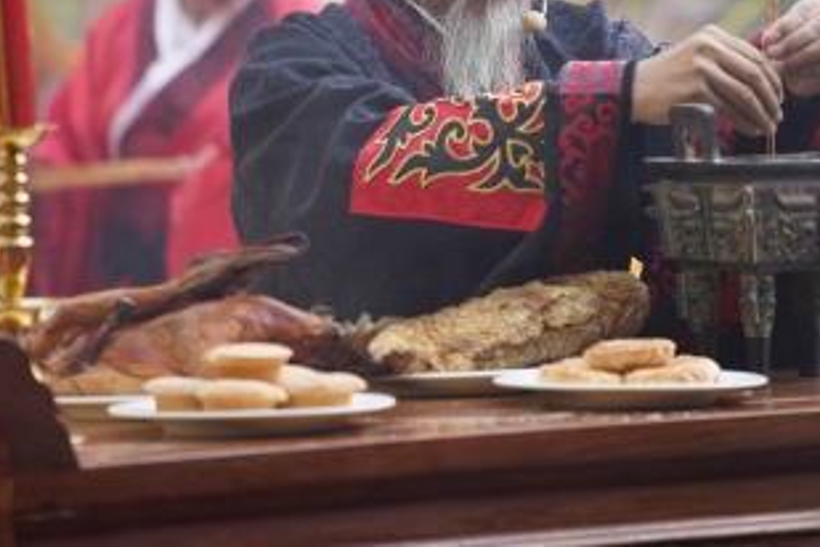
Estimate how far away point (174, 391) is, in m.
4.337
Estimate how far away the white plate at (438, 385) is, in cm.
453.7
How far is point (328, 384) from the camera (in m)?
4.333
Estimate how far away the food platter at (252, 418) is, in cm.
431.2
